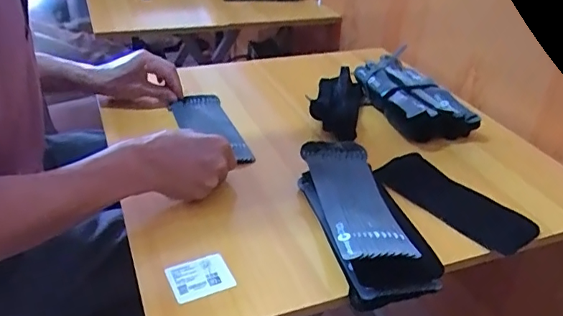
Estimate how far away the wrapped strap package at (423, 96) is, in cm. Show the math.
Endpoints: (373, 61), (455, 139)
Real span ≈ 19.1 cm
Span in pixels = √((455 - 373)² + (139 - 61)²) = 113 px
Focal length ≈ 510 px
Distance = focal length × real span / span in pixels = 510 × 19.1 / 113 = 86.2 cm
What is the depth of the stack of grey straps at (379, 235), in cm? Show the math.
Endpoints: (328, 141), (399, 301)
Real span ≈ 19.5 cm
Span in pixels = √((399 - 328)² + (301 - 141)²) = 175 px
Distance = focal length × real span / span in pixels = 510 × 19.5 / 175 = 56.8 cm
